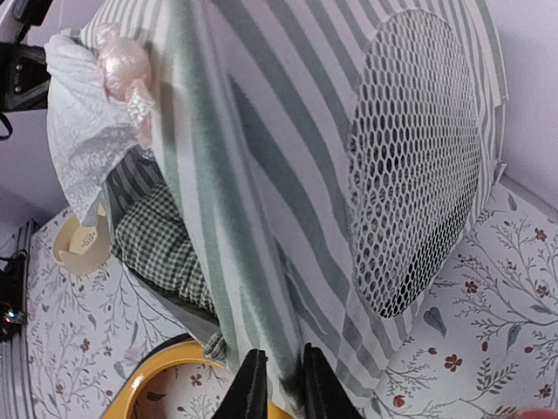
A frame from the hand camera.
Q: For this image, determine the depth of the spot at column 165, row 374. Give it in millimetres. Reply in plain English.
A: Roughly 267 millimeters from the viewpoint.
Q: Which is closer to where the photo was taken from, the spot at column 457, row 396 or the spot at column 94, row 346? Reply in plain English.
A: The spot at column 457, row 396 is closer.
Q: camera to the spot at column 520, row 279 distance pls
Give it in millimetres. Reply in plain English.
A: That's 239 millimeters.
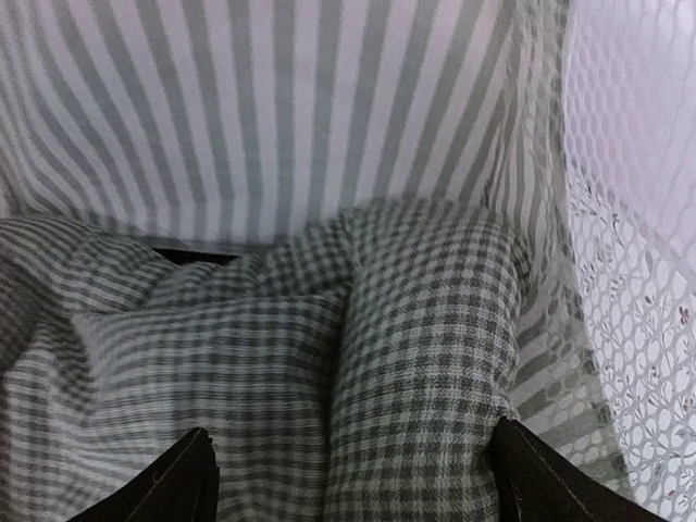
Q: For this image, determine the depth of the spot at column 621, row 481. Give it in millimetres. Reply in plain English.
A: Roughly 166 millimeters from the viewpoint.
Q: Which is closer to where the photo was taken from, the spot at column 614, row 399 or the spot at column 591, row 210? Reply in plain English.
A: The spot at column 614, row 399 is closer.
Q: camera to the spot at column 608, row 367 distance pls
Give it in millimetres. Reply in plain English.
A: That's 204 millimeters.
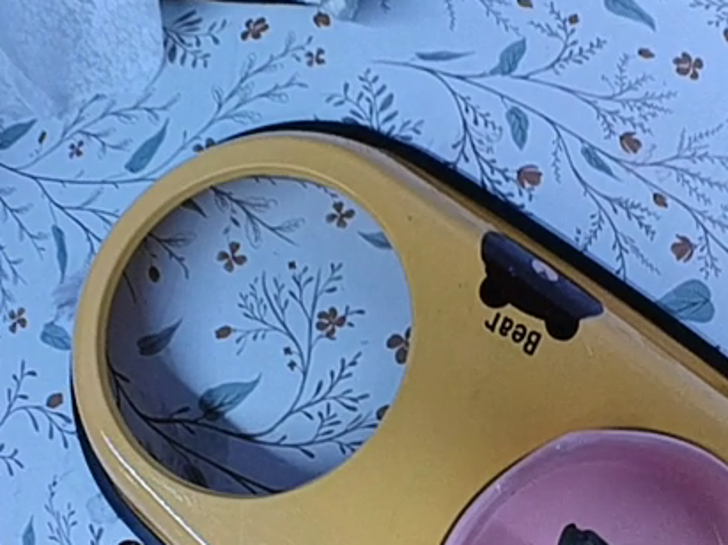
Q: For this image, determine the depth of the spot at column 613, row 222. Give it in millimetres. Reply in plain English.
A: Roughly 252 millimeters from the viewpoint.
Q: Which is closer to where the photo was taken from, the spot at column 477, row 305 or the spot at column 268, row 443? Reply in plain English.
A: The spot at column 477, row 305 is closer.
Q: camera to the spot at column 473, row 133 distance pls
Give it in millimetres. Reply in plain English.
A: That's 276 millimeters.
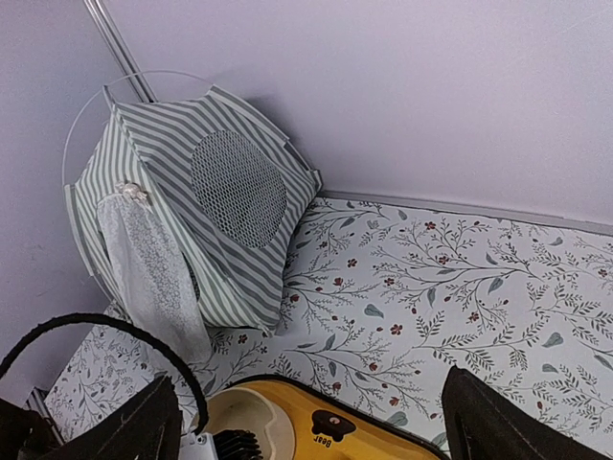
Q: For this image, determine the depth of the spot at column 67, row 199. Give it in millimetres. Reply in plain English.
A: Roughly 429 millimeters from the viewpoint.
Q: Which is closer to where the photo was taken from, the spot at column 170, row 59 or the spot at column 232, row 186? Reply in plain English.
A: The spot at column 232, row 186 is closer.
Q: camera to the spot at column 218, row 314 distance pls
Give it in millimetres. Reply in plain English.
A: That's 451 millimeters.
